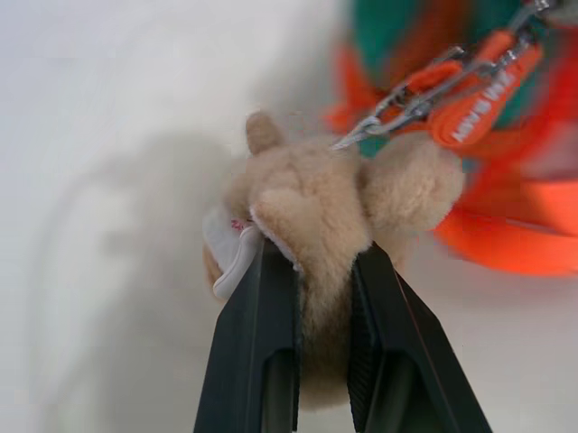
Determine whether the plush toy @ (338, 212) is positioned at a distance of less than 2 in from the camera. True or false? False
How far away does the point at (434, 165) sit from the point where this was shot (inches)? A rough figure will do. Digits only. 3
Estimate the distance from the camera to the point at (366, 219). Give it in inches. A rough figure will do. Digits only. 3
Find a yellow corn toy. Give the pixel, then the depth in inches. Yellow corn toy not visible
